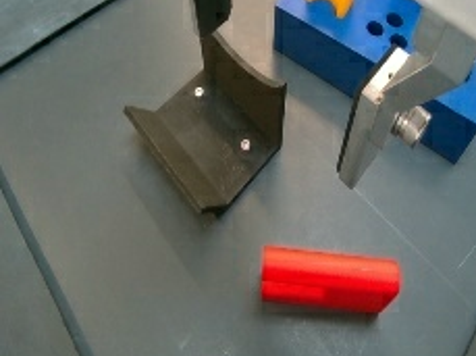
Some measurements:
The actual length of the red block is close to 9.8 cm.
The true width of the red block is 4.0 cm.
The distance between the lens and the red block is 23.4 cm.
